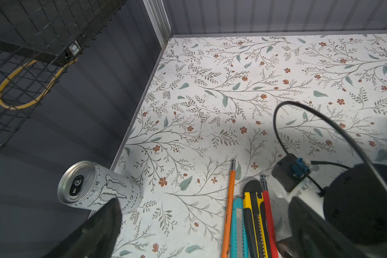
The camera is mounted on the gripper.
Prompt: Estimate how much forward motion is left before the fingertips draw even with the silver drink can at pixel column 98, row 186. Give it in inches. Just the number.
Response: 4.2

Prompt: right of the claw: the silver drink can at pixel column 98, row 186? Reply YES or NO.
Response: NO

